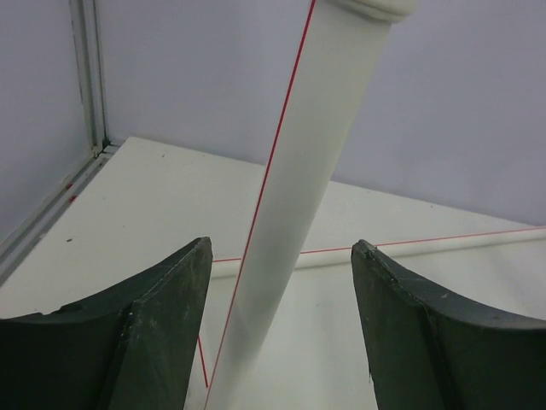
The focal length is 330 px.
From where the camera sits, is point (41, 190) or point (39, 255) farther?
point (41, 190)

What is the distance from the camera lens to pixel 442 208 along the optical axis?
719 mm

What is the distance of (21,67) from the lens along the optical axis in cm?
43.4

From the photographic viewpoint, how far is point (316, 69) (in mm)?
98

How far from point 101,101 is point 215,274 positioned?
0.41 meters

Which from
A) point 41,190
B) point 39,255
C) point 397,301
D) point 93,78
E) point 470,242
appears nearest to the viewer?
point 397,301

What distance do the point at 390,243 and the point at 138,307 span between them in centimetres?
55.7

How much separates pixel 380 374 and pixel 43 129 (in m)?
0.58

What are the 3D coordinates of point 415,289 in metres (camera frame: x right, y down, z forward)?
(0.037, 0.023, 0.089)

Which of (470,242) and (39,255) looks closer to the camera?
(39,255)

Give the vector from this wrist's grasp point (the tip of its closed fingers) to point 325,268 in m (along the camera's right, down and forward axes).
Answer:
(0.071, 0.075, 0.352)

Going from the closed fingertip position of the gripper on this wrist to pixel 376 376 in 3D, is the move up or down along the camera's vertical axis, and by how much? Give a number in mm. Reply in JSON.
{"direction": "down", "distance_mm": 36}

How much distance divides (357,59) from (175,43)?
555 millimetres

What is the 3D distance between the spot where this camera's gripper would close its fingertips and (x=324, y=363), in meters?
0.29

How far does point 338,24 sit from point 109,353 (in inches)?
3.75

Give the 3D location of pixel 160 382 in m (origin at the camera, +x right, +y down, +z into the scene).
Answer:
(-0.032, 0.049, 0.091)

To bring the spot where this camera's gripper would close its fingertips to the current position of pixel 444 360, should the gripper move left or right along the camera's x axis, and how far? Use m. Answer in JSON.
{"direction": "right", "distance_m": 0.031}

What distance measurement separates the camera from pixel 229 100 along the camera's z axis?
61.8 centimetres

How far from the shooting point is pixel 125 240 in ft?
1.50

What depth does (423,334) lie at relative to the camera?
0.07 meters

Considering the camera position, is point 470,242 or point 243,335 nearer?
point 243,335

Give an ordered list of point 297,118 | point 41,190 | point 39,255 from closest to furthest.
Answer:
1. point 297,118
2. point 39,255
3. point 41,190

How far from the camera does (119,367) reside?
0.224 feet

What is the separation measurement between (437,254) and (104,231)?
1.778 ft

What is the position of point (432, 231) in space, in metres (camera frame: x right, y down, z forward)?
(0.302, 0.051, 0.643)

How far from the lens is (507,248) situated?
657 mm

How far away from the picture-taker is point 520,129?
639 millimetres
